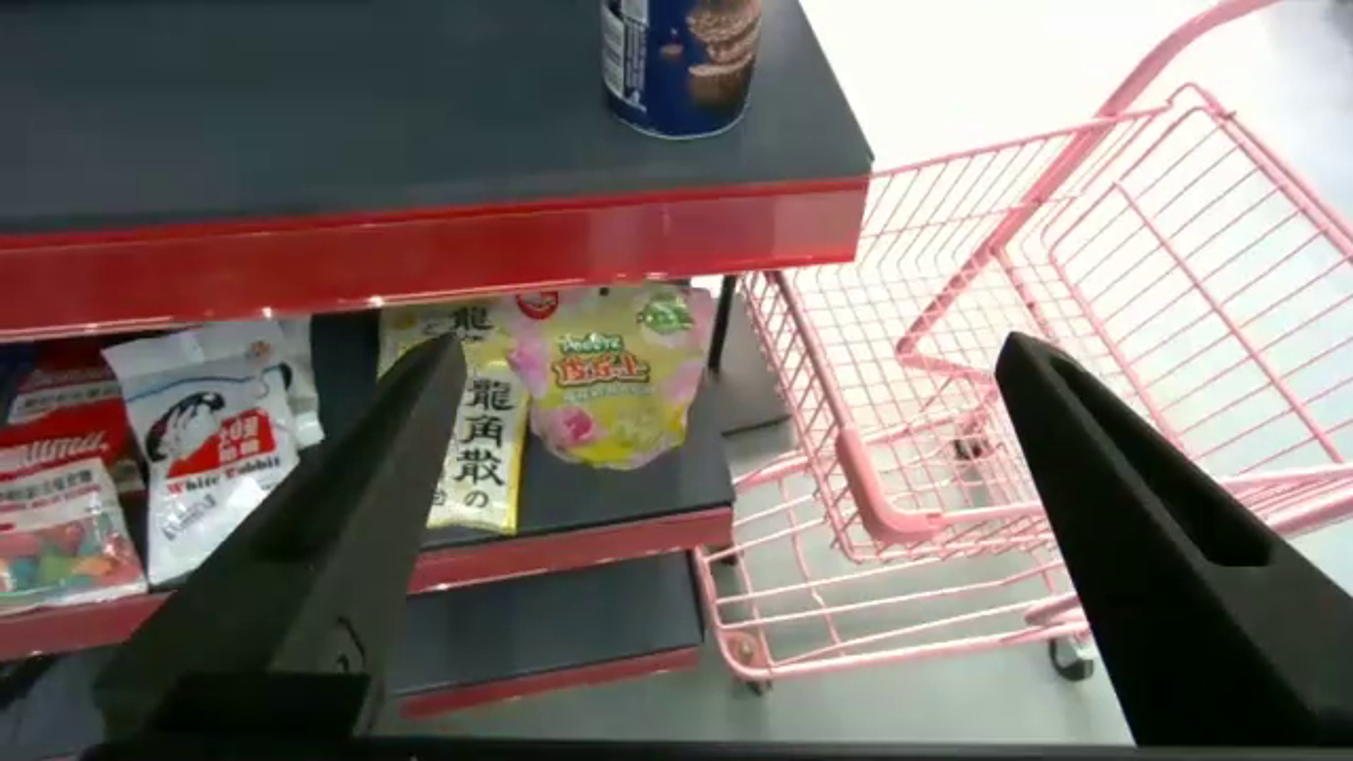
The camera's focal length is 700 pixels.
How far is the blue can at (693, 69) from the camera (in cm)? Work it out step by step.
Actual size ~ 6.2 cm
Opposite edges: (601, 69), (753, 69)
Size in pixels = 753 - 601 = 152 px
Depth = focal length * actual size / size in pixels = 700 * 6.2 / 152 = 28.6 cm
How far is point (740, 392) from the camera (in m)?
1.314
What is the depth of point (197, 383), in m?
0.624
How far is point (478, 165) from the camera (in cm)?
27.6
